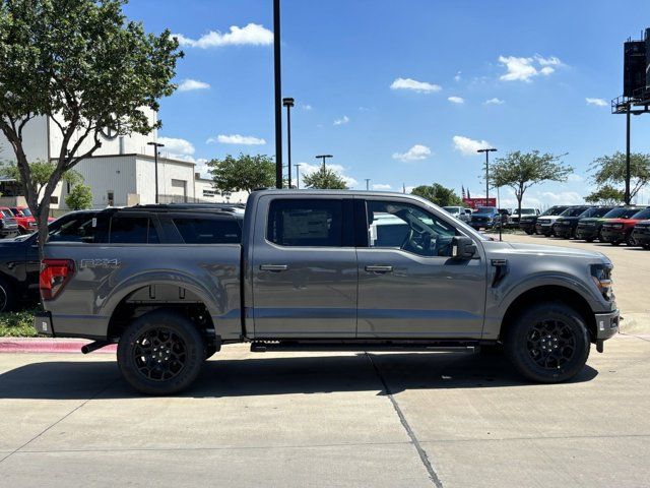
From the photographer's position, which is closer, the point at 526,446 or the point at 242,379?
the point at 526,446

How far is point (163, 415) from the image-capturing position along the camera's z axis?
541cm

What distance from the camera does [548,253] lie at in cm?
603

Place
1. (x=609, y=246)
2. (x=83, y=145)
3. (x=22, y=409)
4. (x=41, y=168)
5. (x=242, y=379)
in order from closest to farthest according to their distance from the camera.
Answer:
(x=22, y=409) < (x=242, y=379) < (x=609, y=246) < (x=41, y=168) < (x=83, y=145)

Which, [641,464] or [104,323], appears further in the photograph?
[104,323]

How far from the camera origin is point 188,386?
5992 mm

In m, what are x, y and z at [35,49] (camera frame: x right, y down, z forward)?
(-4.30, -2.88, 8.91)

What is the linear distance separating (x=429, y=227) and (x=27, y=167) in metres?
7.49

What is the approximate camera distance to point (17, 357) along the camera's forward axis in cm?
793

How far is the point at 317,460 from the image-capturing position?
14.2 ft

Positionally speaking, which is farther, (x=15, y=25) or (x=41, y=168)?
(x=41, y=168)

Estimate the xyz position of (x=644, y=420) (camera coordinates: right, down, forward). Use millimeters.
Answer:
(2729, 1506, 5133)

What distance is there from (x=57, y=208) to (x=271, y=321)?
68.1 metres

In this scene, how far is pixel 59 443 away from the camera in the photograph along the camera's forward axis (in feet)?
15.5

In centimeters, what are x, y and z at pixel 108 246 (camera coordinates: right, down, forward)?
(-211, 2, 586)

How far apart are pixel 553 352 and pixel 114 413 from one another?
4.32 metres

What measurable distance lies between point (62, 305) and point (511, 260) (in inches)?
175

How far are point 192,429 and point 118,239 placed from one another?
3686 millimetres

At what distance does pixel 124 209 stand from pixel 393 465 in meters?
4.79

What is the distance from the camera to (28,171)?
10.5 meters

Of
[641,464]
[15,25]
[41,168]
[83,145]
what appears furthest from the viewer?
[83,145]

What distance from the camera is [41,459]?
4.41 metres

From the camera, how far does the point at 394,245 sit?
6.05 metres
